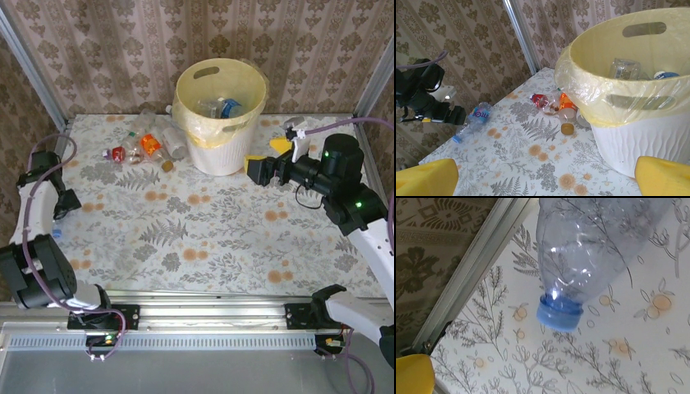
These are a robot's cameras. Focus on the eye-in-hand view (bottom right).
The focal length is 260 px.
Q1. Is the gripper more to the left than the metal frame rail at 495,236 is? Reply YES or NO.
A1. NO.

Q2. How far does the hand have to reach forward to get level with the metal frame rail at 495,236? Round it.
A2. 0.16 m.

